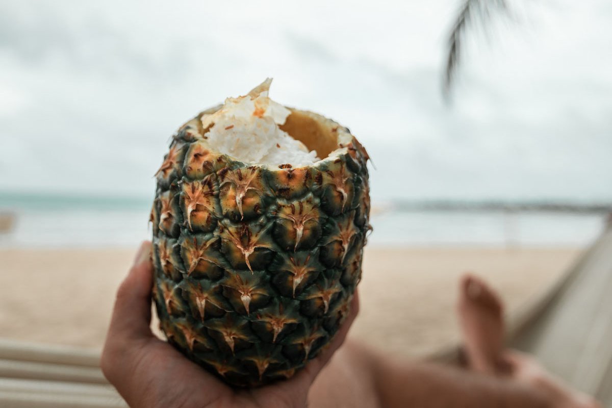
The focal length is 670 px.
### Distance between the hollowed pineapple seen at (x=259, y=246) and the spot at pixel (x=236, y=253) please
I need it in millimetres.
About 12mm apart.

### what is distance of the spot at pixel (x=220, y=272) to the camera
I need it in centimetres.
I'd say 34.3cm.

